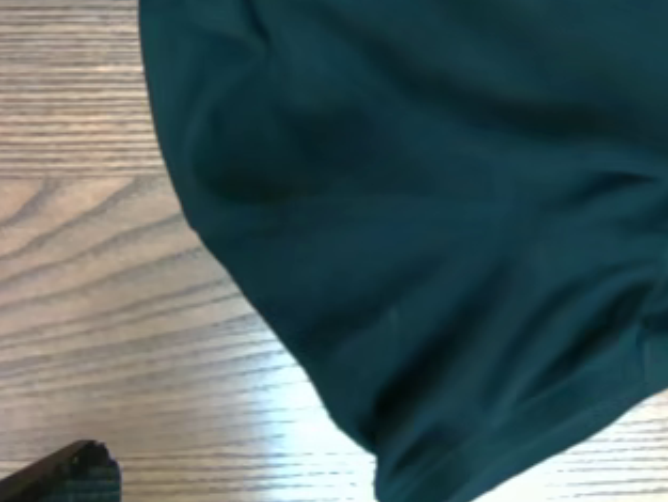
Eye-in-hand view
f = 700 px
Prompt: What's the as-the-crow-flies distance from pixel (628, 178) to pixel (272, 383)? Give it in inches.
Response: 6.5 inches.

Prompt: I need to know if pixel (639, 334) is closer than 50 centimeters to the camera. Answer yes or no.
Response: Yes.

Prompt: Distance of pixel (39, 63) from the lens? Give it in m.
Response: 0.262 meters.

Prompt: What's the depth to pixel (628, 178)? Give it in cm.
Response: 24.3 centimeters.

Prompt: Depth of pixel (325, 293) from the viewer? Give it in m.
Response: 0.274 meters.

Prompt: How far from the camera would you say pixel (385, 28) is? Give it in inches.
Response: 9.3 inches.

